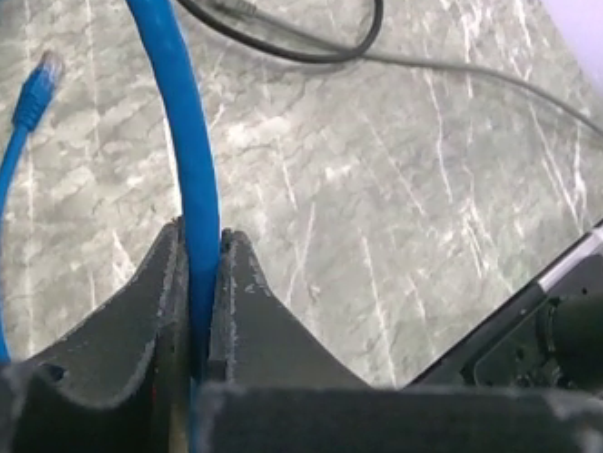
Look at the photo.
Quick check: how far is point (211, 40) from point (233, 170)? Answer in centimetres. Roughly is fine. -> 8 centimetres
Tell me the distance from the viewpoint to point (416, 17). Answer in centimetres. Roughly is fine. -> 56 centimetres
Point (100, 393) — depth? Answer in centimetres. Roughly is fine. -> 7 centimetres
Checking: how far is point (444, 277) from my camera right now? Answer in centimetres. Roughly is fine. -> 48 centimetres
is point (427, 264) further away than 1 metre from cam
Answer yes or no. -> No
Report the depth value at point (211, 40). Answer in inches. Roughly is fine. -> 17 inches
